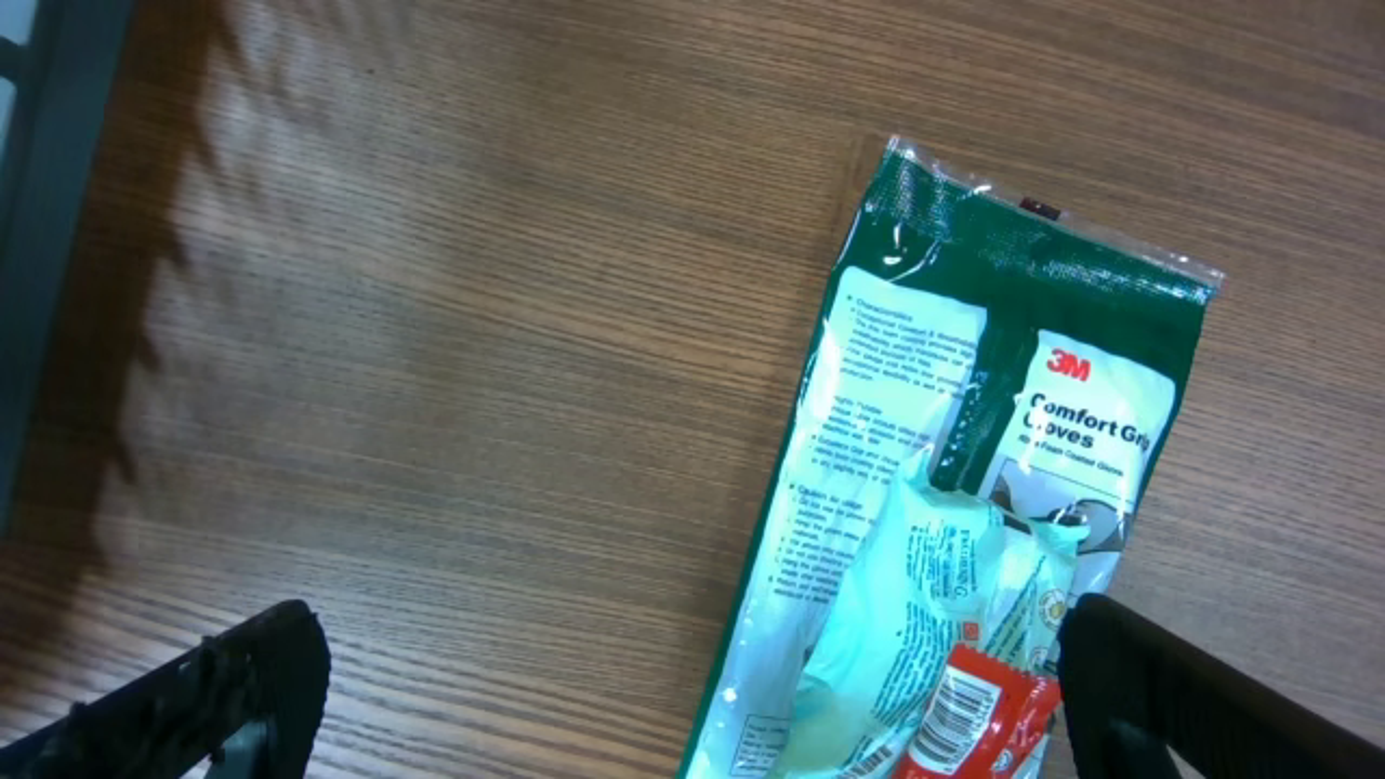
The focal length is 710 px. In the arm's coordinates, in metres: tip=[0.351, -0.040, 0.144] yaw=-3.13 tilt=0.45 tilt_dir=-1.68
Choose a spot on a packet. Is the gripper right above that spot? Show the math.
Packet: pixel (992, 299)
Where the gripper would land: (666, 483)
Offset right in the picture ≈ 0.113 m
Offset up in the picture ≈ 0.066 m
Picture right, in the arm's axes = (cos(yaw), sin(yaw)) = (cos(-3.13), sin(-3.13)) = (-1.000, -0.012)
Picture up, in the arm's axes = (-sin(yaw), cos(yaw)) = (0.012, -1.000)
Move = offset right × picture right + offset up × picture up = 0.113 × (-1.000, -0.012) + 0.066 × (0.012, -1.000) = (-0.112, -0.067) m
Target = tip + move = (0.351, -0.040) + (-0.112, -0.067) = (0.239, -0.107) m
Length of the move = √((-0.112)² + (-0.067)²) = 0.131 m
Lined up (within 0.02 m)? 0.131 ≥ 0.02, so no
